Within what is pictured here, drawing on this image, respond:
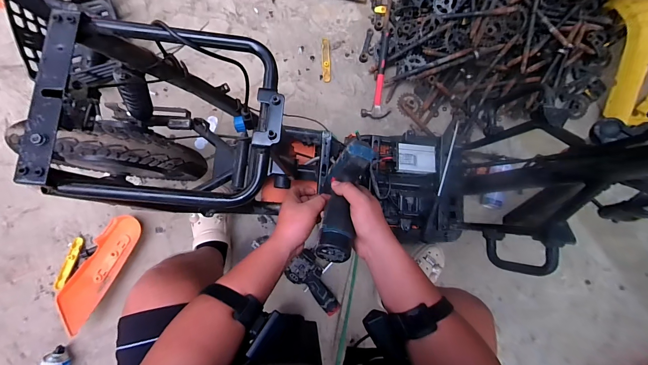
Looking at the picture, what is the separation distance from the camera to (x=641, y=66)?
1.36 m

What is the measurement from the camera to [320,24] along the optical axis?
111.3 centimetres

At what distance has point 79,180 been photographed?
1.207 feet

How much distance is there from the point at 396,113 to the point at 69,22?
0.98 metres

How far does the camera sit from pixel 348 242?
0.43 m

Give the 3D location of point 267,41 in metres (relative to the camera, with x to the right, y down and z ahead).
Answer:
(-0.204, -0.510, 1.088)

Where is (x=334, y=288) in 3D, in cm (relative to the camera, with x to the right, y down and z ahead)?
(3.5, 36.6, 103.7)

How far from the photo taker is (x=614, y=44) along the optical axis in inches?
57.53

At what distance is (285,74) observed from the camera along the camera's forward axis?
1.08m

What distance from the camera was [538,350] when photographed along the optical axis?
1.15m

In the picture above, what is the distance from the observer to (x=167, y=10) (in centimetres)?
106.6

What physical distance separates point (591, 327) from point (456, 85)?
110.6 cm

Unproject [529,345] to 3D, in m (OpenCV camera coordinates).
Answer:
(0.792, 0.629, 1.153)

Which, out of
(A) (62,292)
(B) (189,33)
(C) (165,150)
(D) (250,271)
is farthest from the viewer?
(A) (62,292)

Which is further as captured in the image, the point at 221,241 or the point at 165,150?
the point at 221,241

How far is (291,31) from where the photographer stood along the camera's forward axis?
109.8 cm

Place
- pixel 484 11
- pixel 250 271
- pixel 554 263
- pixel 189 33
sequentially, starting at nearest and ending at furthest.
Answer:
pixel 189 33, pixel 250 271, pixel 554 263, pixel 484 11

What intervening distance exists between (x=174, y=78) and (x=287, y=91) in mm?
604

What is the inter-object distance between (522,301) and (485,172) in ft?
1.71

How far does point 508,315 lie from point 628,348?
1.862ft

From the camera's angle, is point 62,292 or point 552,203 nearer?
point 552,203

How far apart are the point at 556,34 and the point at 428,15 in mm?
452

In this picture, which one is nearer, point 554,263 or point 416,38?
point 554,263
